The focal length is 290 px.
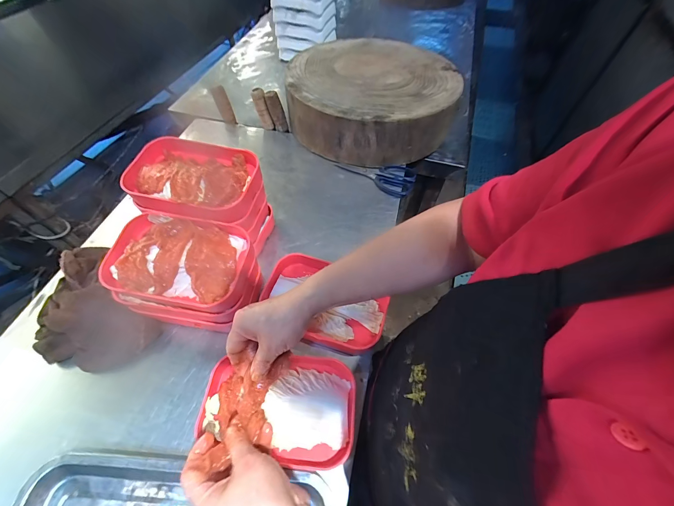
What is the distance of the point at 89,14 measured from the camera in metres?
1.059

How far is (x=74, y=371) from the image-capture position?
41.5 centimetres

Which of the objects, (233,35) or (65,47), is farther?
(233,35)

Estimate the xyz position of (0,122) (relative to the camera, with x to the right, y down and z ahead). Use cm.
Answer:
(-120.1, -46.5, 103.8)

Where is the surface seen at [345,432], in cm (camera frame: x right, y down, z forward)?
(1.1, 22.5, 36.5)

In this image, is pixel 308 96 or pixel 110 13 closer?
pixel 308 96

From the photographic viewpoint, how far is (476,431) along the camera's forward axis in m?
0.176

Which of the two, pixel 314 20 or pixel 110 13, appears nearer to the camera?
pixel 314 20

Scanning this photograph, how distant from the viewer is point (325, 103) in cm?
56.9

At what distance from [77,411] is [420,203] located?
2.659ft

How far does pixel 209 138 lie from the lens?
2.274ft

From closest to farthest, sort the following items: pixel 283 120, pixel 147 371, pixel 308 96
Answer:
pixel 147 371, pixel 308 96, pixel 283 120

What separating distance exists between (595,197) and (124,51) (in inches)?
65.19

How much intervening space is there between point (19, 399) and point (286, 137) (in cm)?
63.3

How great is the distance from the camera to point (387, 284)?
33.4cm

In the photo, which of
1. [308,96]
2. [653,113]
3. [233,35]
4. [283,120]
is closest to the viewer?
[653,113]

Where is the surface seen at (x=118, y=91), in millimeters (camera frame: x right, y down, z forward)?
(-943, -696, 1254)

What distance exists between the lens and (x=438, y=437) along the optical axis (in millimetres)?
193

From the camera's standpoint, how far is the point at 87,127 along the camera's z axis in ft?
3.937

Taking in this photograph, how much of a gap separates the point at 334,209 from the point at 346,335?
26.0 cm

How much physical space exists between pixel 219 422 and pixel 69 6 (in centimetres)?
148.8

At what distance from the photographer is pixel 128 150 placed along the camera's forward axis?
4.011 feet

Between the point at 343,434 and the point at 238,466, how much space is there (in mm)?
150
